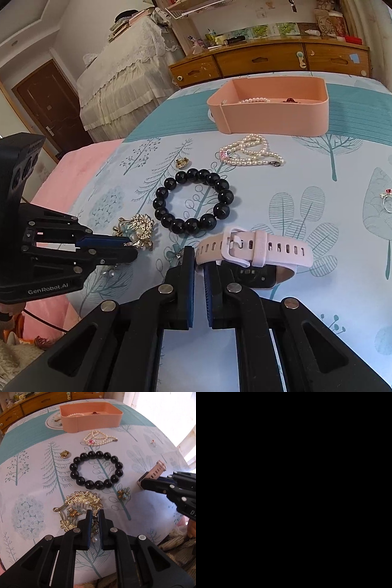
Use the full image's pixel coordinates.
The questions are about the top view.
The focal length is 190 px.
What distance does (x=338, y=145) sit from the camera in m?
0.166

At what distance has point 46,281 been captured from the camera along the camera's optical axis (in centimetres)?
7.6

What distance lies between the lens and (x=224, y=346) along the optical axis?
96mm

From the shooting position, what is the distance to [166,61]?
1095mm

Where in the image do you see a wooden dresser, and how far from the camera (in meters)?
(270, 60), 0.702 meters

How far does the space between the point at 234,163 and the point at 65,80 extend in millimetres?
3679

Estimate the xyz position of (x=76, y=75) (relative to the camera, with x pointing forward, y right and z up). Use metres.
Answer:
(2.119, -1.985, 2.066)

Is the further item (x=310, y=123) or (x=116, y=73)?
(x=116, y=73)

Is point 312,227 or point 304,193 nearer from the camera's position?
point 312,227

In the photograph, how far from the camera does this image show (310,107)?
162mm

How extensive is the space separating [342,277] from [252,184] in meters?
0.124

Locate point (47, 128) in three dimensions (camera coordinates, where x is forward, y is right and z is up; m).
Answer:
(2.205, -2.490, 1.197)

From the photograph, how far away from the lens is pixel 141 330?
0.051 metres

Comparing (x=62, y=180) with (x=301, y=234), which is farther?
(x=62, y=180)

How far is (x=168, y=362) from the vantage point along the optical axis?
97 mm

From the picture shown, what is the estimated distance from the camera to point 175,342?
108 millimetres

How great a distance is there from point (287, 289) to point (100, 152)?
104.9 cm

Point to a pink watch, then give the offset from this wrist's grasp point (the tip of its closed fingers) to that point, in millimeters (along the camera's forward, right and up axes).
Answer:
(254,250), offset (-37, 30, 16)

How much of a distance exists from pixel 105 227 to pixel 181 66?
113.7cm
